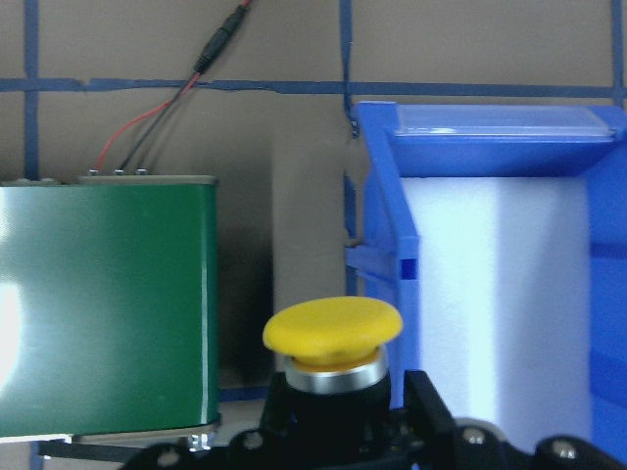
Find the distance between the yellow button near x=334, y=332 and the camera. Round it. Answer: 14 centimetres.
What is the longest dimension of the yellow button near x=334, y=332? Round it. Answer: 4 centimetres.
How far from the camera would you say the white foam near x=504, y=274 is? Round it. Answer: 35 centimetres.
